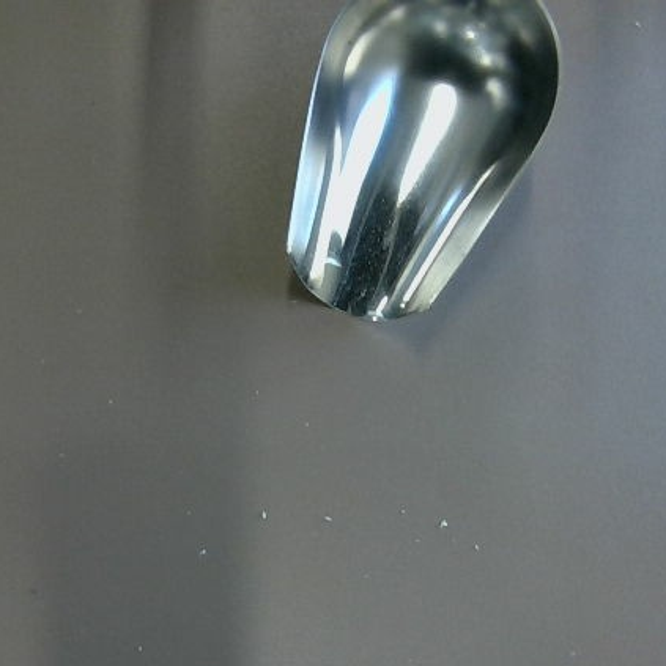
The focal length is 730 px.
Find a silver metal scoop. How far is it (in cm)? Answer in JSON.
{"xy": [421, 151], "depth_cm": 31.0}
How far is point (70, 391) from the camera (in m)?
0.332
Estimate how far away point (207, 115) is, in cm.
33.5
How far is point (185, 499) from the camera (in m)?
0.329
